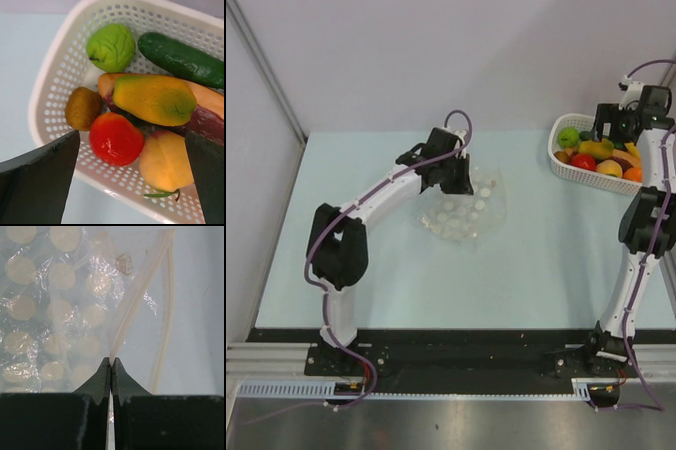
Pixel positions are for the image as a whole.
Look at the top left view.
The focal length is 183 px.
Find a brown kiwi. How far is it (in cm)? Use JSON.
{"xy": [82, 108], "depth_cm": 27.9}
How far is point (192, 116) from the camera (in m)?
0.254
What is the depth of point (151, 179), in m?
0.244
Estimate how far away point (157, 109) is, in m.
0.235
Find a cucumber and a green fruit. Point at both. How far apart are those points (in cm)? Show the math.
Cucumber: at (185, 60), depth ≈ 24.9 cm
Green fruit: at (111, 46), depth ≈ 25.5 cm
Gap across the image ≈ 10.4 cm
Depth gap = 25.5 − 24.9 = 0.6 cm
Straight-line distance = √(gap across the image² + depth gap²) = √(10.4² + 0.6²) = 10.4 cm
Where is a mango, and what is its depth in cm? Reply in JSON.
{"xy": [155, 99], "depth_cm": 23.6}
